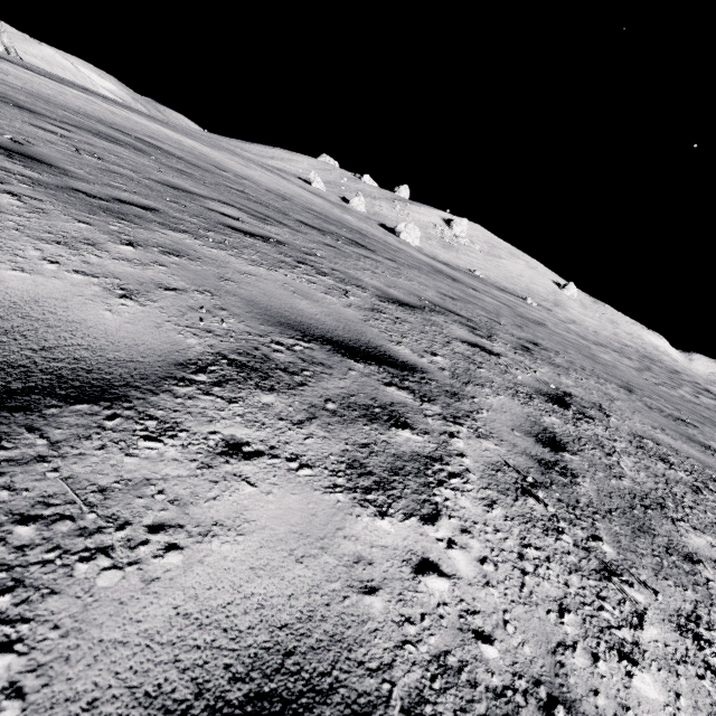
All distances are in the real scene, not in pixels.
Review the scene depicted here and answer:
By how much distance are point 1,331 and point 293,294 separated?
186cm

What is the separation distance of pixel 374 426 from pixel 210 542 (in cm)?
85

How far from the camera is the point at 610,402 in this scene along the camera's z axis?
4.77m

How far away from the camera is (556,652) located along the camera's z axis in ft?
3.28

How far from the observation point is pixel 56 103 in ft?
32.8

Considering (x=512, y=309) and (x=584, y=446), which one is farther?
(x=512, y=309)

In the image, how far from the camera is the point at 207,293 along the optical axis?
2.14 metres

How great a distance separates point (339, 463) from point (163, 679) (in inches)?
29.4

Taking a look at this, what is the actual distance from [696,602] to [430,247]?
49.6m

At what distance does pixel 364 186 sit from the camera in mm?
76000

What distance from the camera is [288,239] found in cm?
559

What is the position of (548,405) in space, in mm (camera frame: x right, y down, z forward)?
(1714, 427, 3217)

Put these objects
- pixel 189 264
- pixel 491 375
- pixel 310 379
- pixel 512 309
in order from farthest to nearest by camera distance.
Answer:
pixel 512 309 → pixel 491 375 → pixel 189 264 → pixel 310 379

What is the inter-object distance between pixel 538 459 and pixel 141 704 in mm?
1993

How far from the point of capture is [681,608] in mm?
1356

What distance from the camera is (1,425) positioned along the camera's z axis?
944 mm

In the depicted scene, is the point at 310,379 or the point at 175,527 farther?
the point at 310,379

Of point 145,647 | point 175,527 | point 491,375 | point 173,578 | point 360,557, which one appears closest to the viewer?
point 145,647

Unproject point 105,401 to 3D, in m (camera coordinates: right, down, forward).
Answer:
(-0.81, 0.14, 1.15)

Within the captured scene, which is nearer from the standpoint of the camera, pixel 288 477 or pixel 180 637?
pixel 180 637

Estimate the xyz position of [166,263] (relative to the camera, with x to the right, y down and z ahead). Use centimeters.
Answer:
(-123, -61, 229)

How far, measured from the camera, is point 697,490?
2.83m

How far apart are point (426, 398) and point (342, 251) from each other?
573cm
